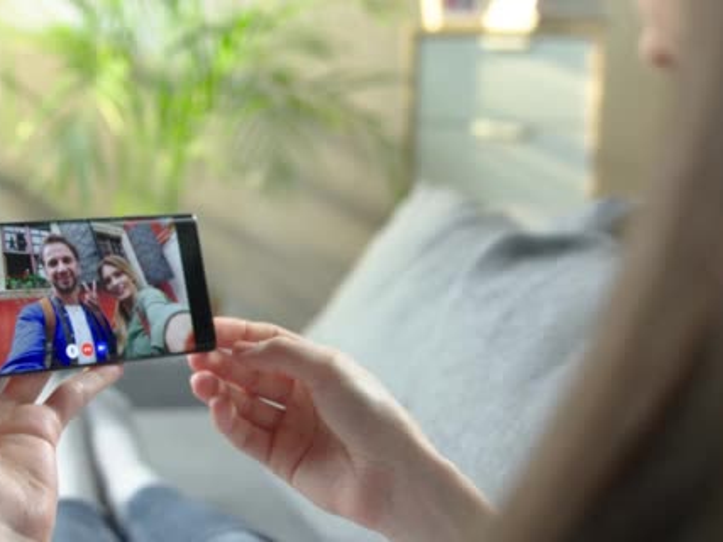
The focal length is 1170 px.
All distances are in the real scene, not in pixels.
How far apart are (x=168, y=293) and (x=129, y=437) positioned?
1.80 ft

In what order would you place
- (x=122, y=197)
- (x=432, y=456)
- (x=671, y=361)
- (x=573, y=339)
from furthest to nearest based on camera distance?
(x=122, y=197) → (x=573, y=339) → (x=432, y=456) → (x=671, y=361)

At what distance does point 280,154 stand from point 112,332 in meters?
2.20

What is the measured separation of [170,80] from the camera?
2850 millimetres

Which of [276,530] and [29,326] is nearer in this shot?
[29,326]

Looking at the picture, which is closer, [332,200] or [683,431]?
[683,431]

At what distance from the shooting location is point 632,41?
302cm

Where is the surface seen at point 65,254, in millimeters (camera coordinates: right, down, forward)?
(-216, -12, 845)

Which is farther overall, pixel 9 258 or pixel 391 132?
pixel 391 132

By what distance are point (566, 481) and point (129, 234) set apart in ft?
1.94

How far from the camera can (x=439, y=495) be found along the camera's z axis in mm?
788

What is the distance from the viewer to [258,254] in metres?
3.24

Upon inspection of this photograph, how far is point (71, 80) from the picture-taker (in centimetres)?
276

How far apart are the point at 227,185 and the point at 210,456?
1759 millimetres

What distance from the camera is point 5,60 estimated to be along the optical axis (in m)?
3.01

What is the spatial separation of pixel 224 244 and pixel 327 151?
1.25 ft

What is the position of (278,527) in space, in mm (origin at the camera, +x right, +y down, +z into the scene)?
(-86, 267, 1215)

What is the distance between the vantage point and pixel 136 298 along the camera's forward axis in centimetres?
87

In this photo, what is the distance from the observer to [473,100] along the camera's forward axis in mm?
2987

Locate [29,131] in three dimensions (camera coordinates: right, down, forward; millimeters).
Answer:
(-776, -327, 2707)

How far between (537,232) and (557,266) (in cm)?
12

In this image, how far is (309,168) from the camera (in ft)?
10.5

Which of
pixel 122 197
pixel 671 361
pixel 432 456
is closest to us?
pixel 671 361
